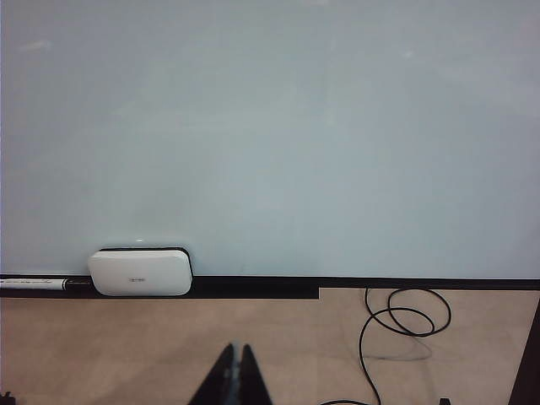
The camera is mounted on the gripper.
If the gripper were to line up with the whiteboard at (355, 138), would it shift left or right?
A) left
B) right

B)

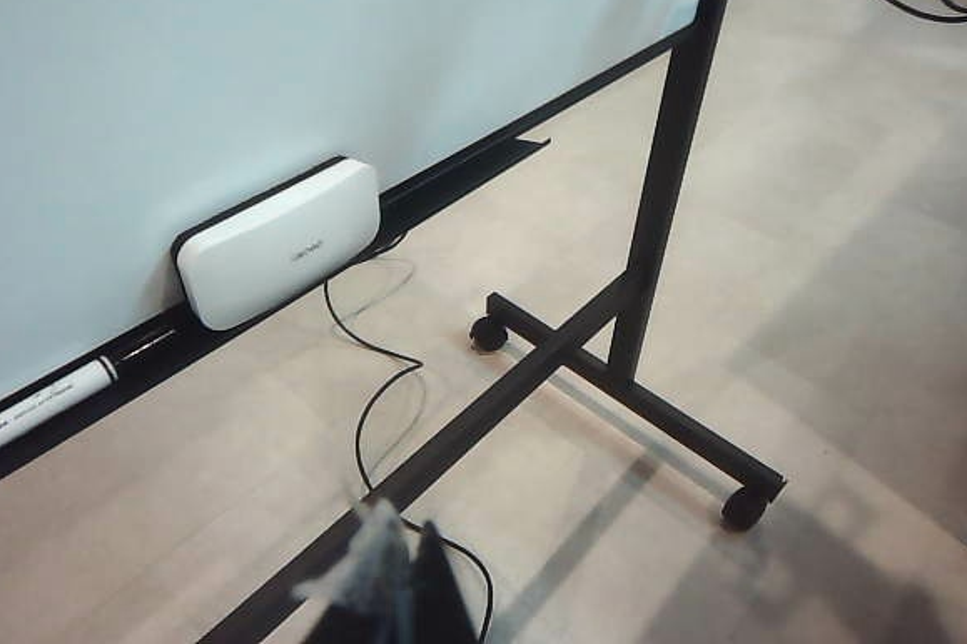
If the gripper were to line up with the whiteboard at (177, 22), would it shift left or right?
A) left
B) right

A)

